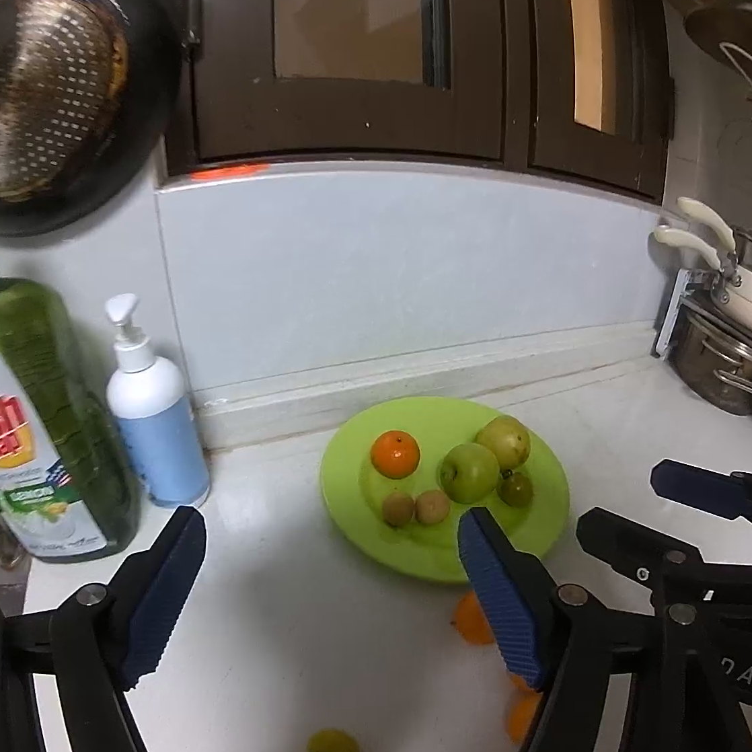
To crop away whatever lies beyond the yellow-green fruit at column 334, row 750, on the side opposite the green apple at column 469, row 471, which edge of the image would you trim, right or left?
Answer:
left
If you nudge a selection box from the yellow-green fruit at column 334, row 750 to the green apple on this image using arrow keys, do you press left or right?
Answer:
right
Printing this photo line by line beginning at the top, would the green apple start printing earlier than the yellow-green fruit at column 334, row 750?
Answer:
yes
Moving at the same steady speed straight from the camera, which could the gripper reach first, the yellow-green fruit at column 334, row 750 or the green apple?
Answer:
the yellow-green fruit
